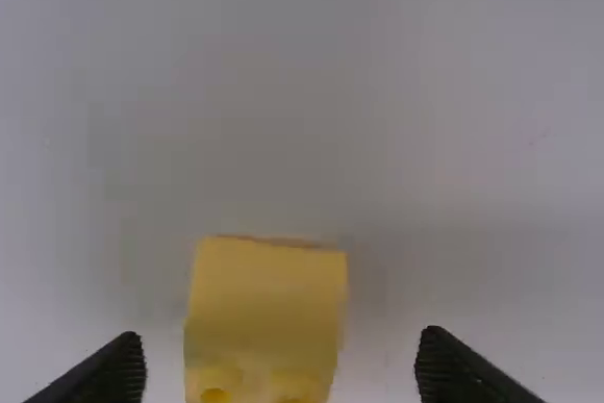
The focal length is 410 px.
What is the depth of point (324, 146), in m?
0.083
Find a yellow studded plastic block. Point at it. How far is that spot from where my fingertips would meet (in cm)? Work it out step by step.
Where the fingertips would meet: at (281, 352), depth ≈ 9.5 cm
Yellow studded plastic block: at (265, 310), depth ≈ 8.1 cm
Forward = object depth - fingertip depth = 8.1 - 9.5 = -1.4 cm
Right of the fingertips ≈ -0.3 cm
Down from the fingertips ≈ -1.3 cm
Distance = √(forward² + right² + down²) = √((-1.4)² + (-0.3)² + (-1.3)²) = 1.9 cm
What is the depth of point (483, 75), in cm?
7.5
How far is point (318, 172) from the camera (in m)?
0.086
